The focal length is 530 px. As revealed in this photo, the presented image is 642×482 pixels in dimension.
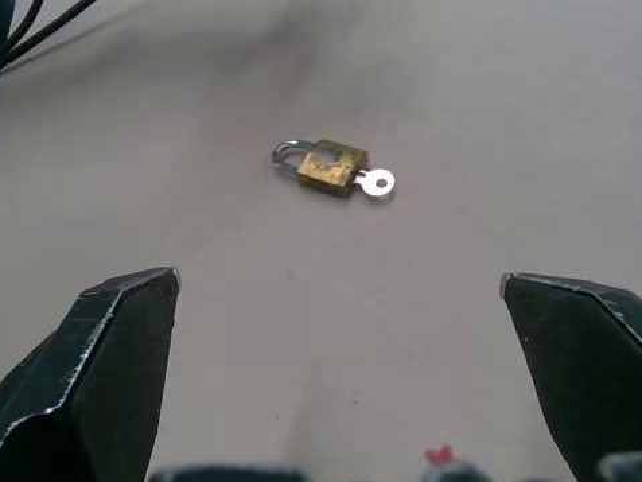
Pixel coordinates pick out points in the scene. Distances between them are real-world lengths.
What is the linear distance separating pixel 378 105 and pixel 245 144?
0.068 meters

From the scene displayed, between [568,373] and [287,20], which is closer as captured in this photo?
[568,373]

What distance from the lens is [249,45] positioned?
0.306 meters

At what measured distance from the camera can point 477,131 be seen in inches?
9.64

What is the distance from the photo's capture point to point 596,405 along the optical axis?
7.5 cm

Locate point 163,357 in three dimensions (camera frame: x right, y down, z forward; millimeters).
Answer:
(-27, 20, 90)

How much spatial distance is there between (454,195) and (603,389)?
15.2cm

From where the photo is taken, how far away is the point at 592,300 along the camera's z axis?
0.075 metres

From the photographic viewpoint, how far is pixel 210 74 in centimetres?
28.9

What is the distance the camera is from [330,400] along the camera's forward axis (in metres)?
0.167

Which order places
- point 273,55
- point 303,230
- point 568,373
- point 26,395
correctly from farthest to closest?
point 273,55 > point 303,230 > point 568,373 > point 26,395

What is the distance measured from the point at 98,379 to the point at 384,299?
0.137 meters

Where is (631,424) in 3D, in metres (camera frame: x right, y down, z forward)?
(0.040, 0.024, 0.068)

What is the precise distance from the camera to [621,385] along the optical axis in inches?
2.76

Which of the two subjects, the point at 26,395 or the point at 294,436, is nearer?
the point at 26,395

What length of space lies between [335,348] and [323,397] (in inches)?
0.71

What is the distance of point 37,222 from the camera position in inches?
9.16
